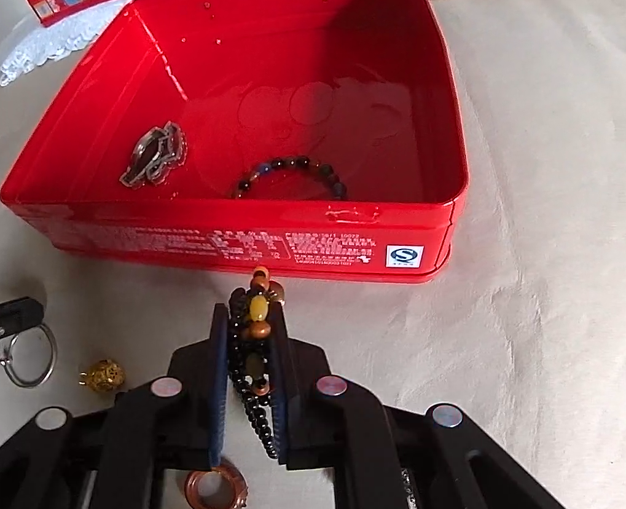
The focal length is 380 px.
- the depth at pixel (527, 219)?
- Roughly 18.2 cm
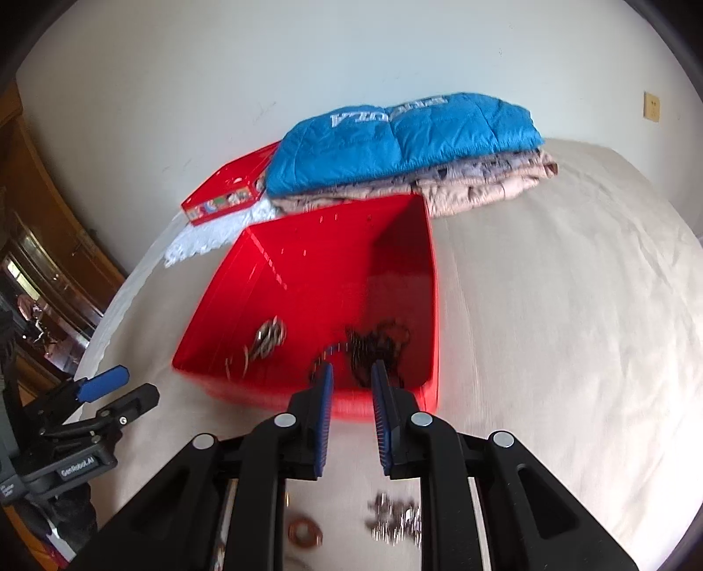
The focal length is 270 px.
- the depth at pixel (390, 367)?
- Roughly 23.3 cm
